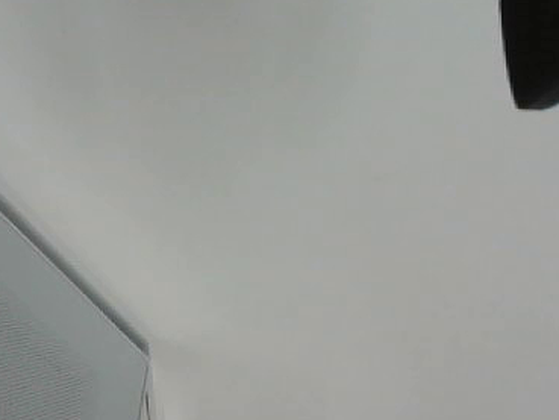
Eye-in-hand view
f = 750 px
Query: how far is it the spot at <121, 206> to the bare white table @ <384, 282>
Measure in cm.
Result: roughly 17.3 cm
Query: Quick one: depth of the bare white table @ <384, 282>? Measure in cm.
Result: roughly 48.4 cm
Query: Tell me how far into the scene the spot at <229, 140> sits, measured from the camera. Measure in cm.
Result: roughly 41.2 cm
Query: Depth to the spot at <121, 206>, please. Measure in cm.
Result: roughly 44.1 cm
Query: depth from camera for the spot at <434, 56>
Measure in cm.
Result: roughly 38.3 cm
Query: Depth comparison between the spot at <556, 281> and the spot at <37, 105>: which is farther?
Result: the spot at <556, 281>
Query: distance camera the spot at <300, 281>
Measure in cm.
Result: roughly 48.2 cm
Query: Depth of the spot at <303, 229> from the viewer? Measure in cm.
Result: roughly 45.4 cm
